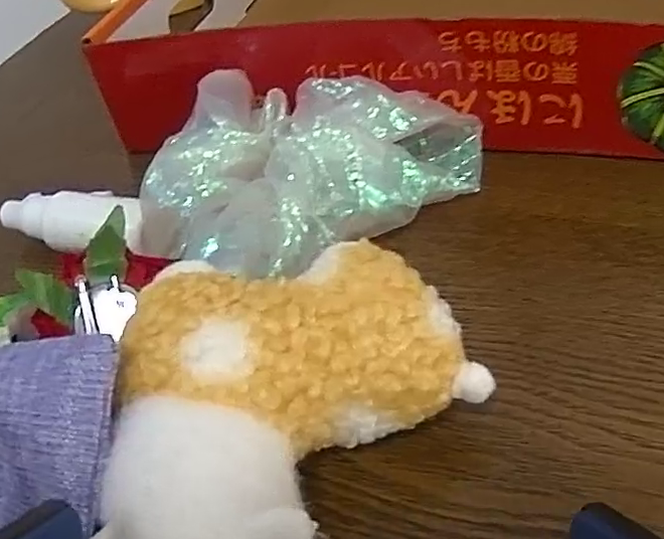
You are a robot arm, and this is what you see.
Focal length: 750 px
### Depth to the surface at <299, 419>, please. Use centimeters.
20.1 centimeters

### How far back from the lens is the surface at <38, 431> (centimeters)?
19.4 centimeters

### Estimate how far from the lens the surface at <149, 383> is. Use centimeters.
19.7 centimeters

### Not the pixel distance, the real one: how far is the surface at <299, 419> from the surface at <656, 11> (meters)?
0.400 meters

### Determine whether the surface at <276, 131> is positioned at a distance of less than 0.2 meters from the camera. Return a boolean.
False

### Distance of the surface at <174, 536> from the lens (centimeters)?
16.4 centimeters

